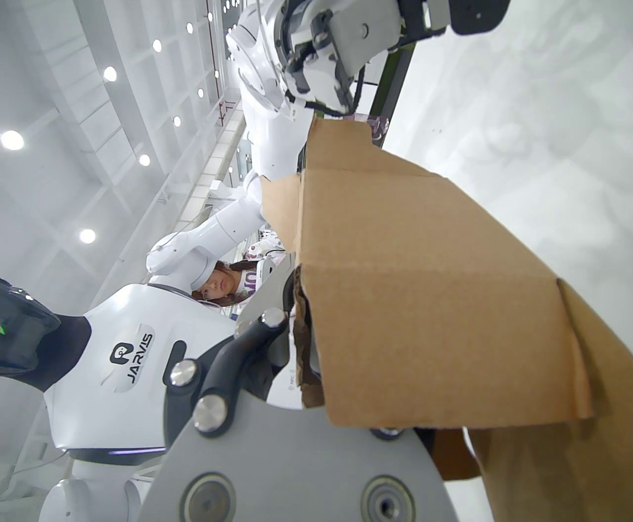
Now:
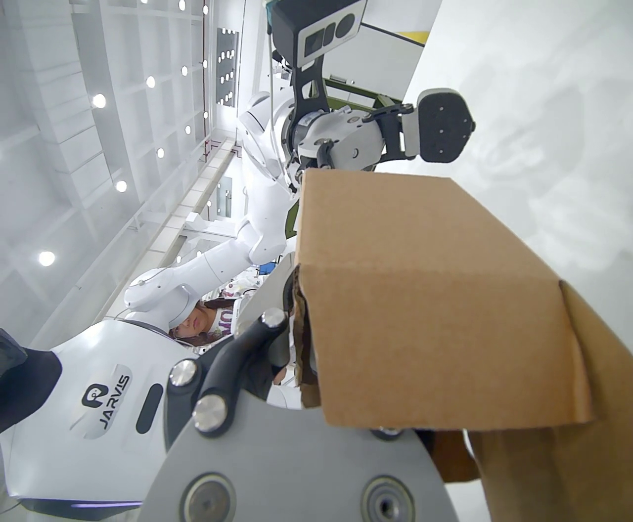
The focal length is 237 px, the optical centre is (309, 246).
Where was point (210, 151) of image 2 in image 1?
[225, 113]
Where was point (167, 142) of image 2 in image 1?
[182, 109]
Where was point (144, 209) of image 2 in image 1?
[169, 181]
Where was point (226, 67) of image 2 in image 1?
[233, 17]
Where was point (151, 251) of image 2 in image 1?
[181, 222]
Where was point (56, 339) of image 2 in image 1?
hidden
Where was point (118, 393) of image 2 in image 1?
[143, 350]
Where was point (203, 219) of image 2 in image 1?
[226, 186]
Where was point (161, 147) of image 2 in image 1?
[177, 115]
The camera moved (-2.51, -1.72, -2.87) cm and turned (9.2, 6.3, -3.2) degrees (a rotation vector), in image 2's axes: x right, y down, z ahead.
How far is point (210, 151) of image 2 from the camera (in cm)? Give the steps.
In image 1: (225, 113)
Lens distortion: small
Corrected for the turn = (225, 113) rotated by (-9.2, -6.3, 3.2) degrees = (208, 150)
Shift in x = 208 - 210 = -2 px, too small to triangulate
Depth ≈ 712.3 cm
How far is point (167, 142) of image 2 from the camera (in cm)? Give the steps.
In image 1: (182, 109)
Lens distortion: small
Corrected for the turn = (182, 109) rotated by (-9.2, -6.3, 3.2) degrees = (165, 142)
Shift in x = 165 - 167 = -2 px, too small to triangulate
Depth ≈ 573.4 cm
